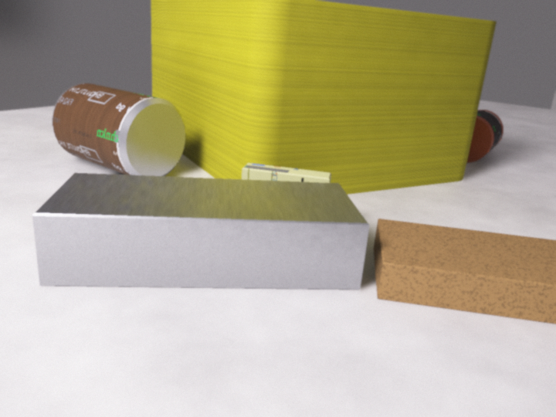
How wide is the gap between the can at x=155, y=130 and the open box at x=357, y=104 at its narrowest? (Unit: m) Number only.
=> 0.021
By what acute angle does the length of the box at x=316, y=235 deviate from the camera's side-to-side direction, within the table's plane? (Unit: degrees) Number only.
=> 6
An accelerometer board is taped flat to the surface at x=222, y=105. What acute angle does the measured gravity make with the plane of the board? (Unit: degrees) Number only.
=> 0
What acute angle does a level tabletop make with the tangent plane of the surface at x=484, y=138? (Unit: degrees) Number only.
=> 90
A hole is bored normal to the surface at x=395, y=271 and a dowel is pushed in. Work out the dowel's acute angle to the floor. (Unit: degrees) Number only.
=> 0
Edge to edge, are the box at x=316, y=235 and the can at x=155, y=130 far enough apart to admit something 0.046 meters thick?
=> Yes
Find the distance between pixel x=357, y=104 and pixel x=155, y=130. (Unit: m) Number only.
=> 0.176
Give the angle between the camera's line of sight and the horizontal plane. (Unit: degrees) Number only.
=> 20
